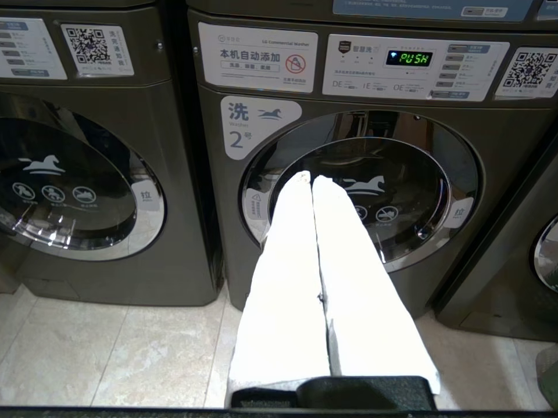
The distance from the camera to the spot at (x=303, y=85) comes out to 653 mm.
The distance from the camera to the spot at (x=233, y=175) comes out to 834 mm.
The distance from the camera to the spot at (x=492, y=355) comes out to 1240 mm.
The distance from the camera to the spot at (x=478, y=249) comes out to 1029 mm.
The distance from the camera to the spot at (x=5, y=80) comes out to 677 mm.
The distance from the camera to the spot at (x=32, y=254) comes out to 1112 mm.
Measured from the camera, the spot at (x=521, y=231) is 904 mm away.
